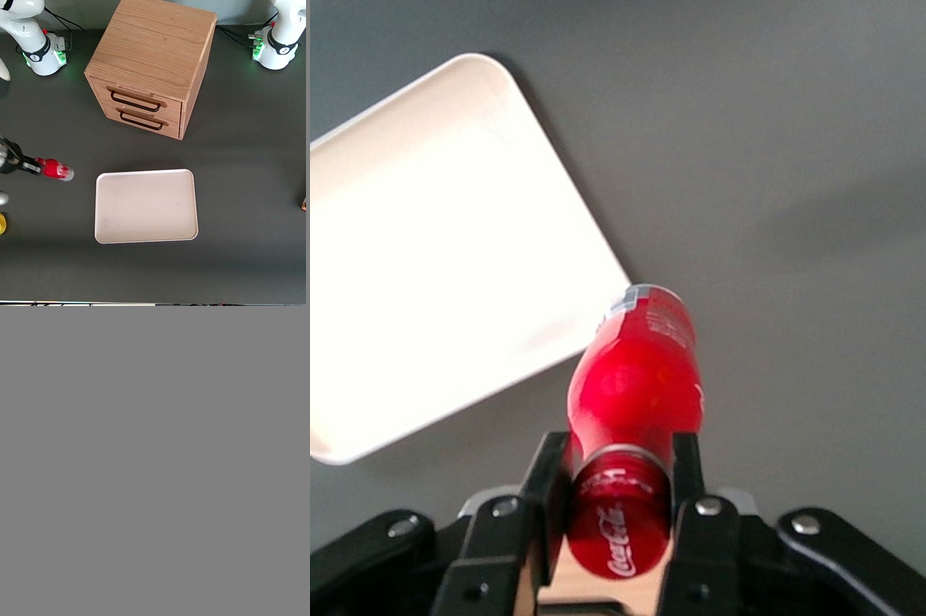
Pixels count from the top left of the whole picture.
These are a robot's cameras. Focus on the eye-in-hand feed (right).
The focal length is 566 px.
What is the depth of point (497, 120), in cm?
45.2
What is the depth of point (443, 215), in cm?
47.7
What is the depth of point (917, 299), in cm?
49.1
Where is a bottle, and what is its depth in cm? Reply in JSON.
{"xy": [637, 387], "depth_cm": 19.0}
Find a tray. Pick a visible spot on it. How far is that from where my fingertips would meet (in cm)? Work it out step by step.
Where the fingertips would meet: at (613, 463), depth ≈ 15.5 cm
Tray: at (394, 262), depth ≈ 49.0 cm
Forward = object depth − fingertip depth = 49.0 − 15.5 = 33.5 cm
Right of the fingertips ≈ -21.2 cm
Down from the fingertips ≈ -6.0 cm
Straight-line distance = √(forward² + right² + down²) = √(33.5² + (-21.2)² + (-6.0)²) = 40.1 cm
